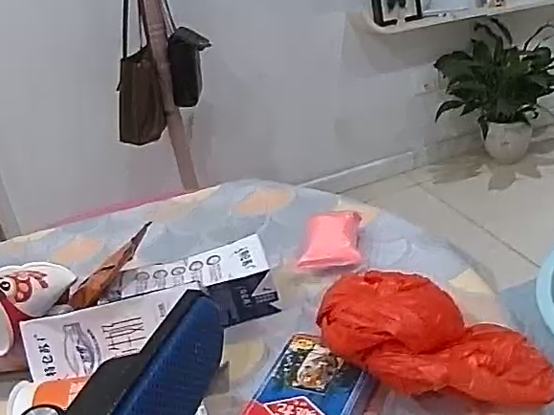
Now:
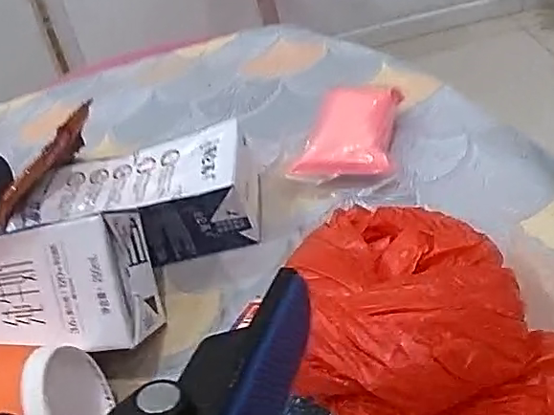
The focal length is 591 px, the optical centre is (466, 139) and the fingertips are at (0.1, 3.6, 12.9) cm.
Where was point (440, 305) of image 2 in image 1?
[417, 299]
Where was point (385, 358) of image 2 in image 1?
[396, 318]
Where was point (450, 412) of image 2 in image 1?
[432, 351]
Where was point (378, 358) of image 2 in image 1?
[393, 318]
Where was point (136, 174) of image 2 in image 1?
[189, 271]
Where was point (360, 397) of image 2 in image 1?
[385, 343]
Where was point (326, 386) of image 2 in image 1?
[365, 342]
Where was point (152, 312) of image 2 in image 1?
[223, 350]
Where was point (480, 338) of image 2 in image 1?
[441, 311]
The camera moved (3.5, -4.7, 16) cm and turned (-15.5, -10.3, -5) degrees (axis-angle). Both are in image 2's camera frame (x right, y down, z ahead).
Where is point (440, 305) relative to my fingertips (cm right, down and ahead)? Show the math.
Same point in image 1: (417, 299)
Lens distortion: small
With the camera's turn undone = (417, 299) rotated by (15.5, 10.3, 5) degrees = (517, 135)
Shift in y = 135 - 305 = -170 px
Pixels from centre = 135 - 139 = -4 px
Depth = (focal length * move down - pixels from centre * move ahead) / shift = (591 * (-4.7) - (-4) * 16) / (-170) = (-2777.7 - (-64)) / (-170) = -2713.7 / (-170) = 16.0 cm
Right of the camera = (x - centre x) * depth / focal length = (440 - 466) * 16.0 / 591 = -0.7 cm
Down from the camera = (y - centre y) * depth / focal length = (305 - 139) * 16.0 / 591 = 4.5 cm
Offset = (right, down, depth) - fingertips = (-0.7, 4.5, 16.0) - (0.1, 3.6, 12.9) = (-0.8, 0.9, 3.1) cm
Between the fingers? no
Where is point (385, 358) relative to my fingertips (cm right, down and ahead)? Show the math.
Same point in image 1: (396, 318)
Lens distortion: large, but it has little effect on this depth
With the camera's turn undone = (396, 318) rotated by (15.5, 10.3, 5) degrees = (496, 150)
Shift in y = 150 - 358 = -208 px
Pixels from centre = 150 - 139 = 11 px
Depth = (focal length * move down - pixels from centre * move ahead) / shift = (591 * (-4.7) - 11 * 16) / (-208) = (-2777.7 - 176) / (-208) = -2953.7 / (-208) = 14.2 cm
Right of the camera: about -2.1 cm
Down from the camera: about 5.6 cm
Offset = (right, down, depth) - fingertips = (-2.1, 5.6, 14.2) - (0.1, 3.6, 12.9) = (-2.2, 2.0, 1.3) cm
Between the fingers? no
